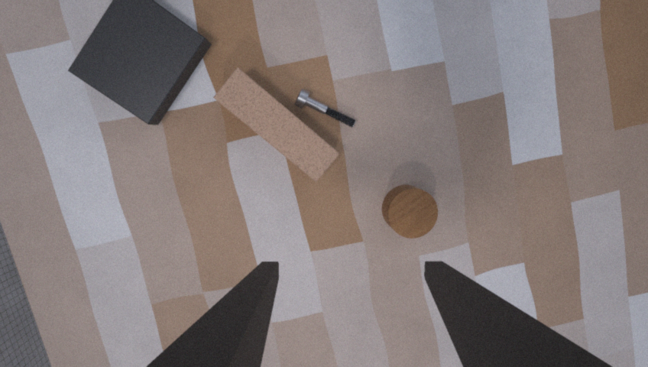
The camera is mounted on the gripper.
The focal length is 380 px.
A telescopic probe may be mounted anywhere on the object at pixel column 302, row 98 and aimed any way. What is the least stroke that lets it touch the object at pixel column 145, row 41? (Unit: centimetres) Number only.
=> 8.1
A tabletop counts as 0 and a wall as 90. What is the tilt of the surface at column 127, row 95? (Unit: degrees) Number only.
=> 0
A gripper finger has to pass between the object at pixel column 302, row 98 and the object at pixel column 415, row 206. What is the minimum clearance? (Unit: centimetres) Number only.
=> 6.6
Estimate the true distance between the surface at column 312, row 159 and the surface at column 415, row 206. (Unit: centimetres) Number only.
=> 9.7
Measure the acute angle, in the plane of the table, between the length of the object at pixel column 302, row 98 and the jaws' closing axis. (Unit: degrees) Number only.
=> 26
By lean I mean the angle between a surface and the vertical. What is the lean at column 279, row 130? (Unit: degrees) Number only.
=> 90
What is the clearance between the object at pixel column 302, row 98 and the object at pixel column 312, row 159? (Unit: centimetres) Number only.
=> 0.7
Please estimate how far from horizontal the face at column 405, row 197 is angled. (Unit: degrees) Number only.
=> 0
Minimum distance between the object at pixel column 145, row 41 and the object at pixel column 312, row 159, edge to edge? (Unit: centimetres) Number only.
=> 3.1
